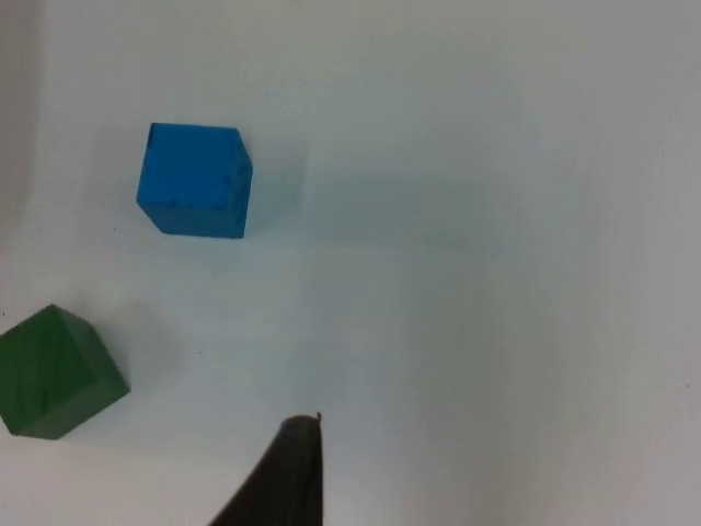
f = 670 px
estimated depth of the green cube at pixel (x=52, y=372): 13.5 in
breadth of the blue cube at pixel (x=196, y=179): 2.6 in
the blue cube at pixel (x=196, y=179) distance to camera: 14.6 in
